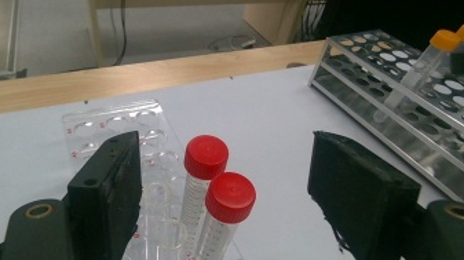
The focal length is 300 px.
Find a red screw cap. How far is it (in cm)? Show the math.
Location: (230, 197)
Edge pixels: (222, 222), (238, 173)
Size in pixels = sqrt((238 - 222)^2 + (222 - 173)^2) = 52 px
Actual size: about 2.3 cm
Depth = focal length * actual size / size in pixels = 300 * 2.3 / 52 = 13.3 cm
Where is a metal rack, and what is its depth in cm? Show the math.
Location: (433, 128)
Edge pixels: (387, 145), (442, 76)
Size in pixels = sqrt((442 - 387)^2 + (145 - 76)^2) = 88 px
Actual size: about 9.5 cm
Depth = focal length * actual size / size in pixels = 300 * 9.5 / 88 = 32.4 cm
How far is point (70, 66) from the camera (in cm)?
162.7
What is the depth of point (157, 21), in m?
2.142
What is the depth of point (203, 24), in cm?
218.1
